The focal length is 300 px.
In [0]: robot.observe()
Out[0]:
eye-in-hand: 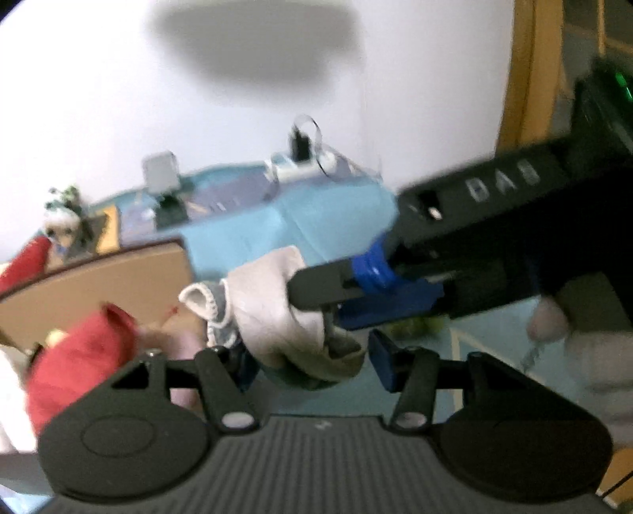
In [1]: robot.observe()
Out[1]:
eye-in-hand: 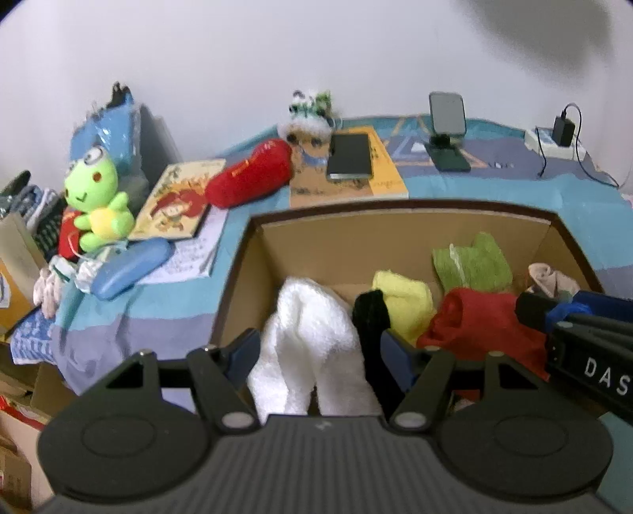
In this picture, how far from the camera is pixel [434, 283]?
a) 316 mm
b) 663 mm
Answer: a
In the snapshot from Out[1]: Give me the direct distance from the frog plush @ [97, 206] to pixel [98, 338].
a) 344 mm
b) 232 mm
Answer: b
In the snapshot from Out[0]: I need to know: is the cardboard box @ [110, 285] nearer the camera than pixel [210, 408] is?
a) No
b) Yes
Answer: a
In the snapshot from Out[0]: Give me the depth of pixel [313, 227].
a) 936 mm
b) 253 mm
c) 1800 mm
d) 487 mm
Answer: d
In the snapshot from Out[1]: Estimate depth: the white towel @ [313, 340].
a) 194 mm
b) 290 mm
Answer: a
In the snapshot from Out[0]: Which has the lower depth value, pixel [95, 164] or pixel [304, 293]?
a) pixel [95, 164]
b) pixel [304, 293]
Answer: b
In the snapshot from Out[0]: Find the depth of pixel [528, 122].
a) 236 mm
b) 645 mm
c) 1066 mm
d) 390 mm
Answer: c
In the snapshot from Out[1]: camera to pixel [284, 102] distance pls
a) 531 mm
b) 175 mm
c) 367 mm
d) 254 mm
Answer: a
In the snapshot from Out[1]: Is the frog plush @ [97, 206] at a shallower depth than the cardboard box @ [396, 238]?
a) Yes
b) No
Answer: b
